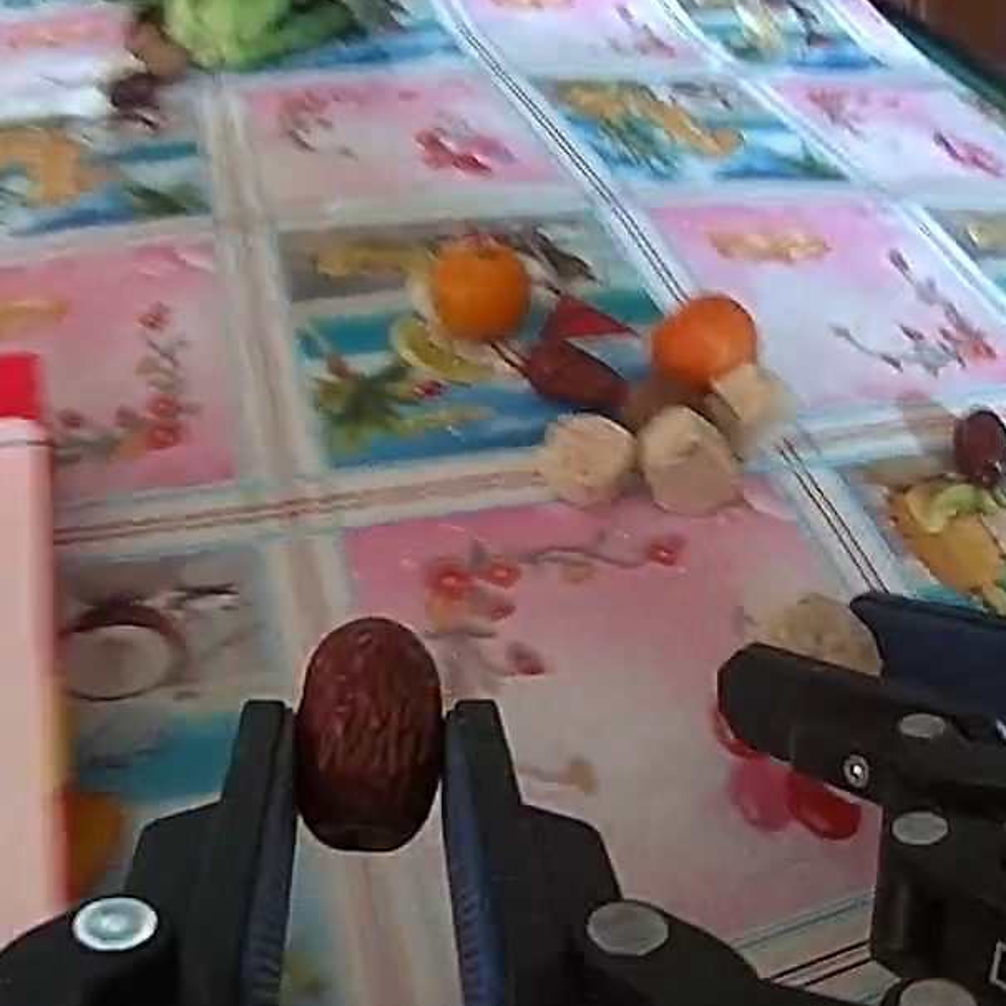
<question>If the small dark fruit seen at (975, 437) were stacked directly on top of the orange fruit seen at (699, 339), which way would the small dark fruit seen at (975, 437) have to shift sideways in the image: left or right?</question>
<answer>left</answer>
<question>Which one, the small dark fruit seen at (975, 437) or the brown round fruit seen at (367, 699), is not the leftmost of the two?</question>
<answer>the small dark fruit</answer>
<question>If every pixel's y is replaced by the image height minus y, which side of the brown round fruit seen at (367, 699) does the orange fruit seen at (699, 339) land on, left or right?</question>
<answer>right</answer>
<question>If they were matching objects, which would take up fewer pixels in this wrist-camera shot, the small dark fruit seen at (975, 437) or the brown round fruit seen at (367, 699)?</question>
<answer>the small dark fruit</answer>
